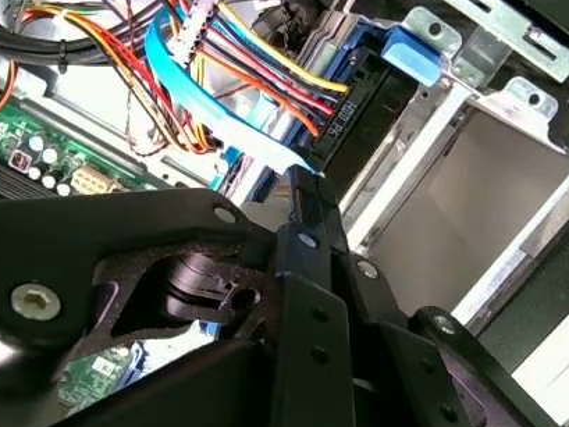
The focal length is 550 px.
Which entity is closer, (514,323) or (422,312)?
(422,312)

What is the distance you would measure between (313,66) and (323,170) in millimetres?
32

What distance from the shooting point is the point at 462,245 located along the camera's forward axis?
0.235 metres

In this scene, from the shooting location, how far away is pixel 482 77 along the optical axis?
0.539 feet

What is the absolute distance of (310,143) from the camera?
0.543ft

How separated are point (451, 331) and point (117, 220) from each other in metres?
0.074

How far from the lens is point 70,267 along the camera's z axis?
76 millimetres

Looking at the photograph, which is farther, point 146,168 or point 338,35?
point 146,168

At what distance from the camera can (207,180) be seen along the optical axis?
0.326 metres

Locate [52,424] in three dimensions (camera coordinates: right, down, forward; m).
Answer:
(-0.028, 0.025, 0.064)

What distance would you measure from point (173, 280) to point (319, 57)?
0.292ft

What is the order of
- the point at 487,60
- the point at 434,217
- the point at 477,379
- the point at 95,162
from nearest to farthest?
the point at 477,379 < the point at 487,60 < the point at 434,217 < the point at 95,162

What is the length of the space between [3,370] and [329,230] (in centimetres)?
8.7

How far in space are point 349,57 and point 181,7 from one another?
0.051m

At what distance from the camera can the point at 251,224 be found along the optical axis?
0.122 metres

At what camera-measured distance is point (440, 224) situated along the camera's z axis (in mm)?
269

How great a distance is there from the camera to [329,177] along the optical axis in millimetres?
174

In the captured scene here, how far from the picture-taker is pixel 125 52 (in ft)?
0.774

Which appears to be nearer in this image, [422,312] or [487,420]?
[487,420]

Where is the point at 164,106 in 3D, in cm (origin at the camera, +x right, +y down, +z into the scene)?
(-5.3, -4.7, 24.3)

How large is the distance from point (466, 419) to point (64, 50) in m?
0.233

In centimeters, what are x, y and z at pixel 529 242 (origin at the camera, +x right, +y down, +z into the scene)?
(7.3, 0.9, 16.7)

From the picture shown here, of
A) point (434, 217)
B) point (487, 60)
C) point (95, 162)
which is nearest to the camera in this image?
point (487, 60)
